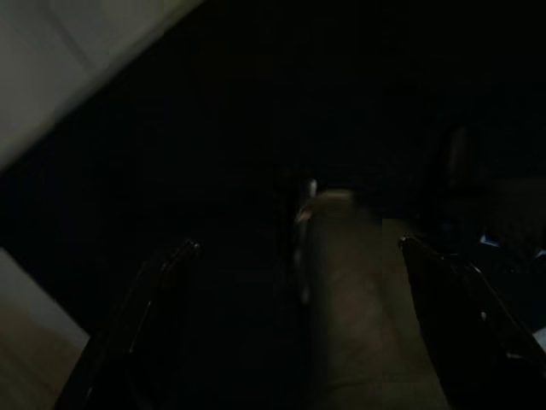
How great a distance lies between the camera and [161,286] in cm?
8.0

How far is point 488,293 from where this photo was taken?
0.248 feet

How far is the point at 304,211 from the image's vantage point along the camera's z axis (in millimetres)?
389

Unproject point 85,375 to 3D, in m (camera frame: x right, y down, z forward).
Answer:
(-0.034, 0.031, 0.062)

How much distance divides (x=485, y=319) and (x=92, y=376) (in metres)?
0.08

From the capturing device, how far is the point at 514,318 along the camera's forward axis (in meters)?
0.07

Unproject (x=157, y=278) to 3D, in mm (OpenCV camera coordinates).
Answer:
(-28, 17, 81)

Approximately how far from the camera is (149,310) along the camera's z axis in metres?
0.07

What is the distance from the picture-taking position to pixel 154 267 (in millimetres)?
84

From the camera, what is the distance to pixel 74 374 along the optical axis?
0.06 metres

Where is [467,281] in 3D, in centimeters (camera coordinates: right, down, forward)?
(4.4, 1.8, 7.9)

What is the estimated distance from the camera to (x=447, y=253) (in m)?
0.09

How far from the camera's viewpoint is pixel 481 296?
0.245 ft
